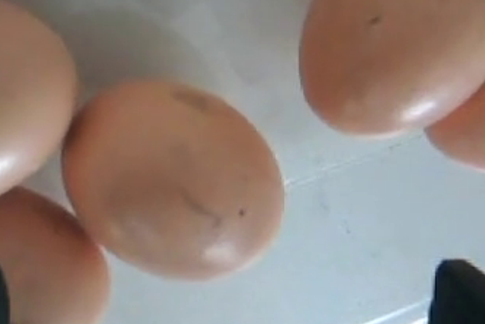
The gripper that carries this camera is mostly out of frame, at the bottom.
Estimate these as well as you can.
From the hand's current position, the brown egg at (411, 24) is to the right.
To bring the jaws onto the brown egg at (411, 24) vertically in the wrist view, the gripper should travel 1.5 inches up.
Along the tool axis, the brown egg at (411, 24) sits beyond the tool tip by 1.9 inches.
